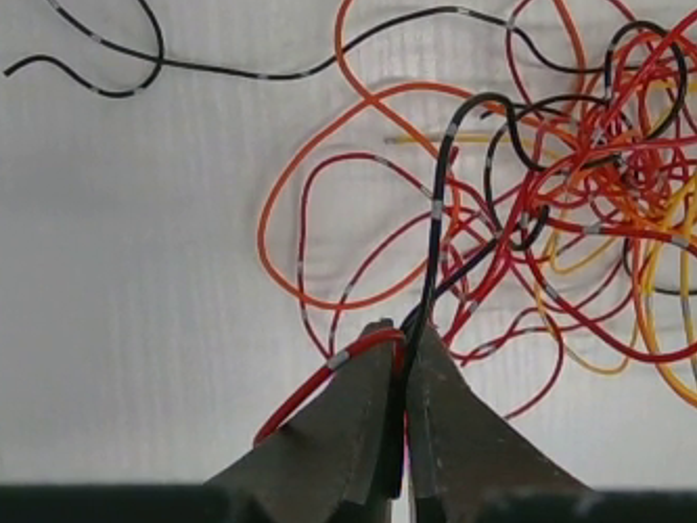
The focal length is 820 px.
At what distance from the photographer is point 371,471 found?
0.081 metres

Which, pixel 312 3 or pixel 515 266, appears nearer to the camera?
pixel 312 3

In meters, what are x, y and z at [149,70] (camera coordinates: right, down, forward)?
(-0.056, -0.053, 0.228)

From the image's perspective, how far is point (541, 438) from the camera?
0.879 ft

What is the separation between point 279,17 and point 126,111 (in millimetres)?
50

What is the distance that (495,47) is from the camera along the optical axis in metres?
0.237

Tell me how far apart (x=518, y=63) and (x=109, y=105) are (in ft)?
0.385

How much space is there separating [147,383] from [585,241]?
0.141m

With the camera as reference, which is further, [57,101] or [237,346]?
[237,346]

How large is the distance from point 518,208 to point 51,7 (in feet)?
0.471

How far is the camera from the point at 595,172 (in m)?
0.245

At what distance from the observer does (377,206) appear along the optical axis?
244 mm

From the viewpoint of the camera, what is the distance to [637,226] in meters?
0.251

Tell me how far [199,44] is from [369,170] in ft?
0.194

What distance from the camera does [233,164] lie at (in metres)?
0.236

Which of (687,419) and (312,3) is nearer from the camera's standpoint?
(312,3)

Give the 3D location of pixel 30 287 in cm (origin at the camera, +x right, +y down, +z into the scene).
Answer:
(-9.2, 0.8, 23.8)

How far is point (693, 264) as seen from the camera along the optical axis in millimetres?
259

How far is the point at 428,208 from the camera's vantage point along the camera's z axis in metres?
0.246

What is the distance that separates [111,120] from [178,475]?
0.361 feet

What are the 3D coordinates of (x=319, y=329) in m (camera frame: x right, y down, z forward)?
(-0.010, 0.021, 0.251)
